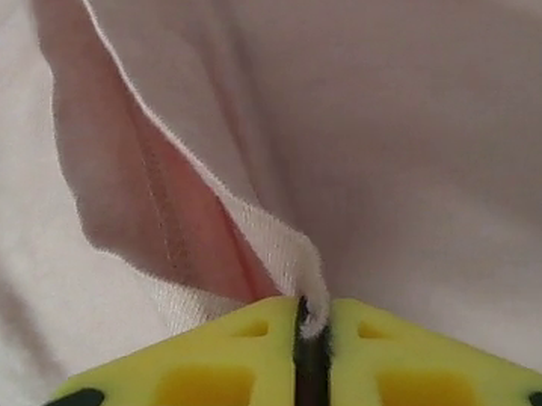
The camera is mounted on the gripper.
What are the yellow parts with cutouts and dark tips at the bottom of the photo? The gripper's fingers
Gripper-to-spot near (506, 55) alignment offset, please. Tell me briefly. Adjust 0.042 meters right and 0.026 meters up.
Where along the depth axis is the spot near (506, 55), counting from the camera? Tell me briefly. Close to 0.129 meters.
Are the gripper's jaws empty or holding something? They are pinching the edge of a piece of fabric.
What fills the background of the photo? Pale pinkish fabric fills the background.
